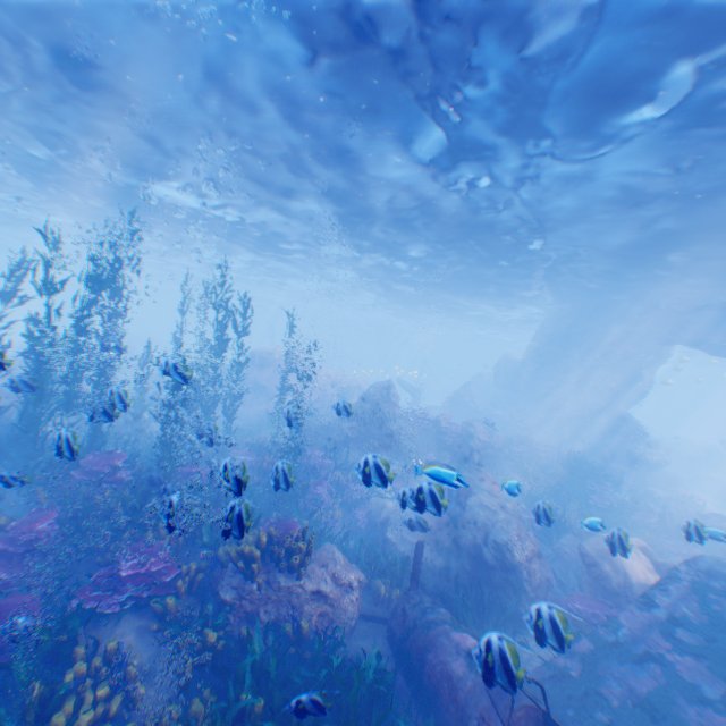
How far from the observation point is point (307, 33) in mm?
8164

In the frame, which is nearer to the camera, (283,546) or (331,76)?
(283,546)

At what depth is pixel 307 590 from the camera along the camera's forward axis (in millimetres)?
7395

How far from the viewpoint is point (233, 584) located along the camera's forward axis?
721 cm

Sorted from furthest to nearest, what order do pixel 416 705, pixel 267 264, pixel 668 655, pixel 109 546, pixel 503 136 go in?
pixel 267 264
pixel 503 136
pixel 109 546
pixel 668 655
pixel 416 705

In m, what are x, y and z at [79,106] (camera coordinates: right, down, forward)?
(-9.73, -8.83, 12.48)

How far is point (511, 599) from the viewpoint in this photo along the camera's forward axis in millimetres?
9297

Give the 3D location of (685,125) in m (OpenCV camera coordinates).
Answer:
(8.04, -5.92, 9.05)

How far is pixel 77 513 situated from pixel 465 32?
1356 cm

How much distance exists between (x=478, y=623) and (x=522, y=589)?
5.84 ft

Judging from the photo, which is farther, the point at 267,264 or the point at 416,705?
the point at 267,264

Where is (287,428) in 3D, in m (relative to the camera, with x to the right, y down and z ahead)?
(-4.66, 4.03, 22.41)

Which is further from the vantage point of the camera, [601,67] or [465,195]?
[465,195]

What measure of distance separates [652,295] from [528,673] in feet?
77.4

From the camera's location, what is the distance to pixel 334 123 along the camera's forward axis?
1118 cm

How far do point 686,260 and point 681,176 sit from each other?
8304 mm

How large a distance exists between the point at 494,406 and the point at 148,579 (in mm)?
30910

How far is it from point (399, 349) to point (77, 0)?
195 ft

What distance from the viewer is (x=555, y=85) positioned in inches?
334

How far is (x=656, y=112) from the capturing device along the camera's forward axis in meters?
8.80

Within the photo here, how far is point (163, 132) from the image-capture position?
13.3 metres

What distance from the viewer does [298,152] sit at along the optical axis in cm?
1319

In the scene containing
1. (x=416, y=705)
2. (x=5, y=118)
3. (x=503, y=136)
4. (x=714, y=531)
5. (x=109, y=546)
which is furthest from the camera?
(x=5, y=118)
